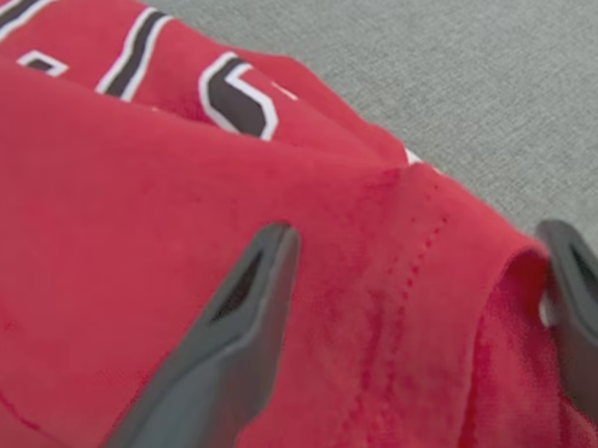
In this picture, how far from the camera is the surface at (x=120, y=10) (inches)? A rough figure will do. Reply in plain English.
About 6 inches.
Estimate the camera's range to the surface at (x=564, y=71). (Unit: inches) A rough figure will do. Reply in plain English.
It's roughly 9 inches from the lens.
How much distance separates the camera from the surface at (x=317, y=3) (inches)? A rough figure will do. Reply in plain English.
9 inches from the camera.
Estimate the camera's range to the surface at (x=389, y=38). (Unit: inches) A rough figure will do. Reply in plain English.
Maybe 9 inches.
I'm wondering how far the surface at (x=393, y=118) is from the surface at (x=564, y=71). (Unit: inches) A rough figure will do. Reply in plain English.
Somewhere around 4 inches.
